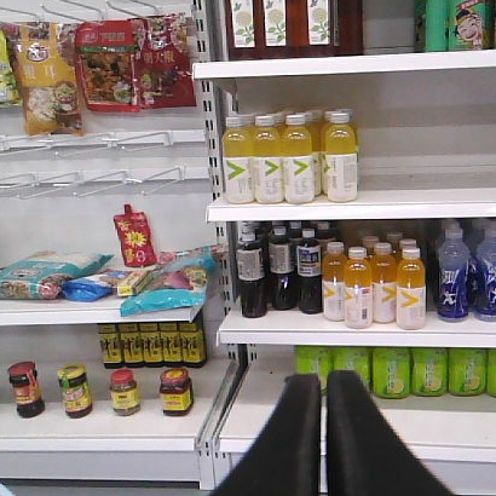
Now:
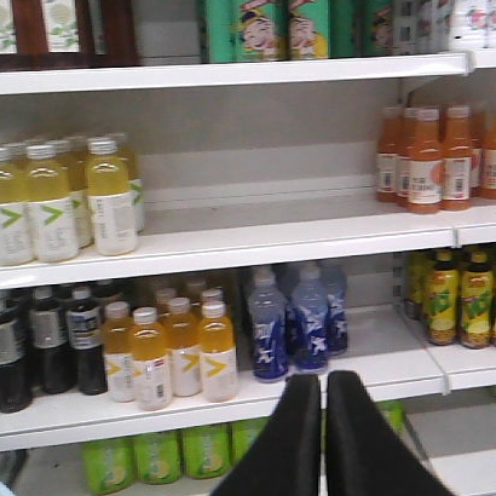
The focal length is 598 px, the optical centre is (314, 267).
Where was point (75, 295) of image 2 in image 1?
[304, 234]
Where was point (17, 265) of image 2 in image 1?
[272, 204]
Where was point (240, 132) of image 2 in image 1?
[441, 112]
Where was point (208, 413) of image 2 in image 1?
[399, 337]
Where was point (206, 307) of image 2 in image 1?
[405, 251]
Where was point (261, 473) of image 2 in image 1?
on the gripper
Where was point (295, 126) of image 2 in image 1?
[490, 107]
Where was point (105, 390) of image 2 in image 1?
[321, 310]
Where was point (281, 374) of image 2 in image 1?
[461, 315]
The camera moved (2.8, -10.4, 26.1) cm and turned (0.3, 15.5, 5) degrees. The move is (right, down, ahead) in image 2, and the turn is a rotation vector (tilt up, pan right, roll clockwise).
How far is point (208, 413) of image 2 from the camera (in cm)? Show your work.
Same point in image 1: (399, 337)
Lens distortion: small
Corrected for the turn = (399, 337) rotated by (-0.3, -15.5, -5) degrees = (242, 339)
Disparity in y = 339 - 413 = -74 px
Pixels from centre = 339 - 267 = 72 px
Depth = (focal length * move down - pixels from centre * move ahead) / disparity = (598 * (-10.4) - 72 * 26.1) / (-74) = (-6219.2 - 1879.2) / (-74) = -8098.4 / (-74) = 109.4 cm
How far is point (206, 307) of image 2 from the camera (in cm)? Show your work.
Same point in image 1: (405, 251)
Lens distortion: small
Corrected for the turn = (405, 251) rotated by (-0.3, -15.5, -5) degrees = (241, 253)
Disparity in y = 253 - 307 = -54 px
Pixels from centre = 253 - 267 = -14 px
Depth = (focal length * move down - pixels from centre * move ahead) / disparity = (598 * (-10.4) - (-14) * 26.1) / (-54) = (-6219.2 - (-365.4)) / (-54) = -5853.8 / (-54) = 108.4 cm
